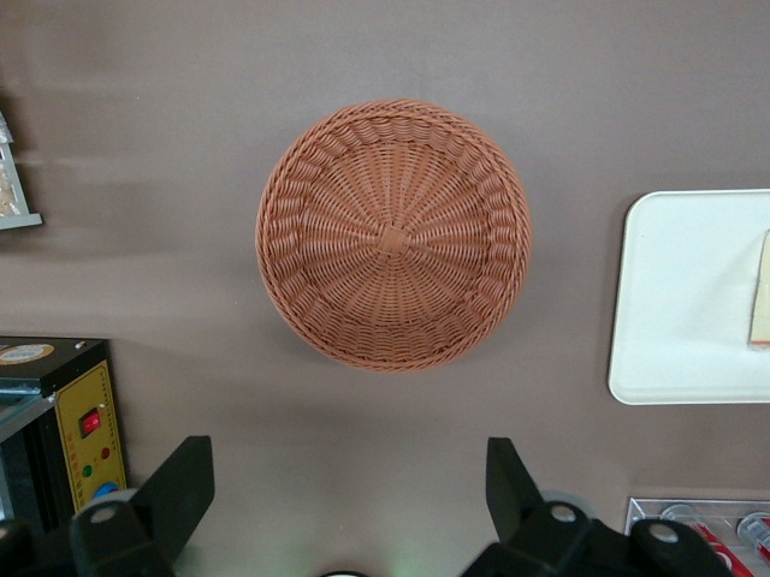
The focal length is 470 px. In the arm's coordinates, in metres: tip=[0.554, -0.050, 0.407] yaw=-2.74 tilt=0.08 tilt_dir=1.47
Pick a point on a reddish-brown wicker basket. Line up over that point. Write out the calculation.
Reddish-brown wicker basket: at (394, 235)
Spot straight below the gripper: (389, 259)
Error right in the picture ≈ 0.006 m
Error up in the picture ≈ 0.029 m
Picture right, in the arm's axes = (cos(yaw), sin(yaw)) = (cos(-2.74), sin(-2.74)) = (-0.920, -0.391)
Picture up, in the arm's axes = (-sin(yaw), cos(yaw)) = (0.391, -0.920)
Move = error right * picture right + error up * picture up = 0.006 * (-0.920, -0.391) + 0.029 * (0.391, -0.920) = (0.006, -0.029) m
Goal = tip + move = (0.554, -0.050) + (0.006, -0.029) = (0.560, -0.079) m
Length of the move = sqrt(0.006^2 + (-0.029)^2) = 0.030 m
Lined up to begin with (within 0.02 m)? 0.030 >= 0.02, so no
